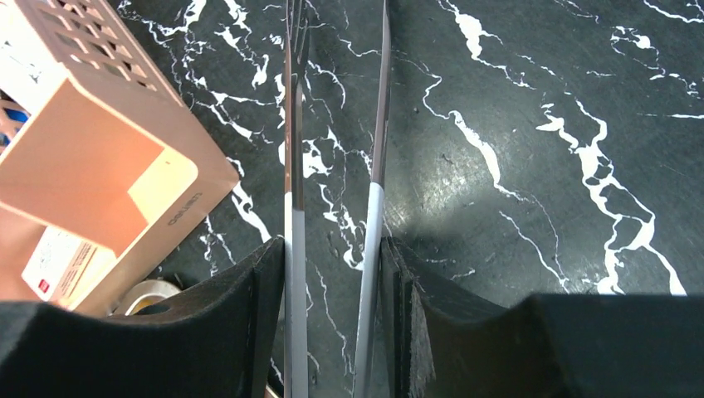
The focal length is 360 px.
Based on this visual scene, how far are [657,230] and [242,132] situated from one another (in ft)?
0.811

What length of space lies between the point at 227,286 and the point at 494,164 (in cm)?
16.3

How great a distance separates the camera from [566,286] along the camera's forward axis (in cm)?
18.9

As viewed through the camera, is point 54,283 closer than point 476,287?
No

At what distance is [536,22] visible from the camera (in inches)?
7.70

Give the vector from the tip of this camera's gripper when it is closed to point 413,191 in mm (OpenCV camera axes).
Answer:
(44, -24, 64)

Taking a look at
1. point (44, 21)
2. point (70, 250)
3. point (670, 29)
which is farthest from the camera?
point (70, 250)

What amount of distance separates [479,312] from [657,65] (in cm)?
19.2

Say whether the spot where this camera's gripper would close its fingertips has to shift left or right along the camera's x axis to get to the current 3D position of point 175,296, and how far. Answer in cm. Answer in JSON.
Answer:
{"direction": "left", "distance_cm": 3.4}

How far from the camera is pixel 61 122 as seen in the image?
0.188m

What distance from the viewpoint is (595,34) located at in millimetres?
187

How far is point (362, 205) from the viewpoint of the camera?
222 millimetres

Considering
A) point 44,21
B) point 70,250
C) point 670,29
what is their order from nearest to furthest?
point 670,29 < point 44,21 < point 70,250

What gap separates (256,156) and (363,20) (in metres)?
0.111

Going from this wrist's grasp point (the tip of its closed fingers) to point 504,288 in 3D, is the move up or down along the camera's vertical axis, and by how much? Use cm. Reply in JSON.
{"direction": "down", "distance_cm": 3.1}

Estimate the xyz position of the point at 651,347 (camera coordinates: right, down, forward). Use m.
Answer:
(0.026, 0.013, 0.031)

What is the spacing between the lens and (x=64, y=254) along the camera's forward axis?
23.8 centimetres

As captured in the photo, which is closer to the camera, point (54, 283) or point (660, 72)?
point (660, 72)

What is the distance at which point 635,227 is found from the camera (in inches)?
7.12

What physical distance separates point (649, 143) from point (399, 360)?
174 millimetres

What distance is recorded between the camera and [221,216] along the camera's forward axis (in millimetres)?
251

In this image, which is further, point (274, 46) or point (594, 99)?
point (274, 46)

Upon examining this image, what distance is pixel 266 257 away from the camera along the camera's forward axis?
11.6 cm

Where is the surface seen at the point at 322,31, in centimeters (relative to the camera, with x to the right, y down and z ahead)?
(-1.9, -11.1, 23.1)

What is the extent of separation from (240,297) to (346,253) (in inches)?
5.50

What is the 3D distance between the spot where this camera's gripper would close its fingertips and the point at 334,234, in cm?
7.8

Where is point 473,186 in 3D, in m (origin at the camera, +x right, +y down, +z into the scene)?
(0.069, -0.009, 0.204)
